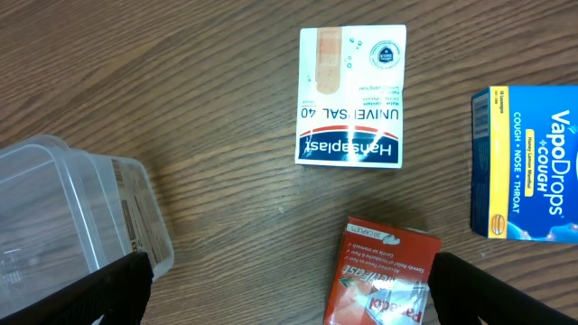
<question>To center the red box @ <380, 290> on the gripper's axis, what sideways and vertical motion is required?</question>
<answer>70mm to the right, 107mm down</answer>
<question>What advance is still needed to bring the fingertips level with the red box?</question>
<answer>87mm</answer>
<question>Forward distance along the approach axis, fingertips to the container @ <81, 217>?</question>
<answer>75mm</answer>
<question>How far laterally do the gripper fingers have to travel to be aligned with the container @ <81, 217>?</question>
<answer>125mm to the left</answer>
